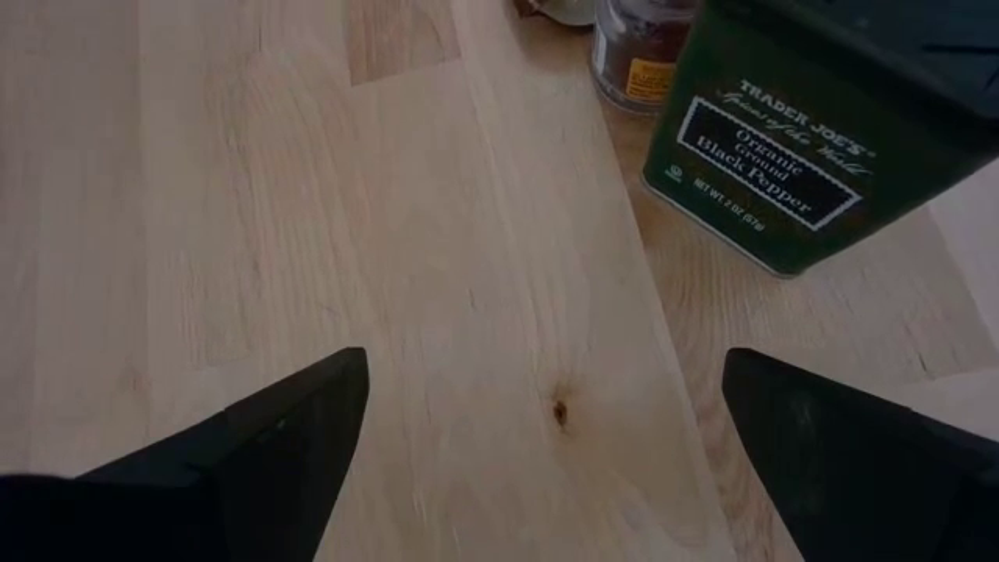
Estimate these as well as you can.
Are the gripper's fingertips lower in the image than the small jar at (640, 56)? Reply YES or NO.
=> YES.
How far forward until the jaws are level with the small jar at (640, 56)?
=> 64 mm.
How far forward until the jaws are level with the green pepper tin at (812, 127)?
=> 10 mm.
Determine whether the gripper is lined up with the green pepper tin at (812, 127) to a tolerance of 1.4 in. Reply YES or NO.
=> NO.
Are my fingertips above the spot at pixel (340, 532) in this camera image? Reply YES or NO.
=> YES.
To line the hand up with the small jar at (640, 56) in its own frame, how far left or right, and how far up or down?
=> Right: 30 mm / up: 68 mm.
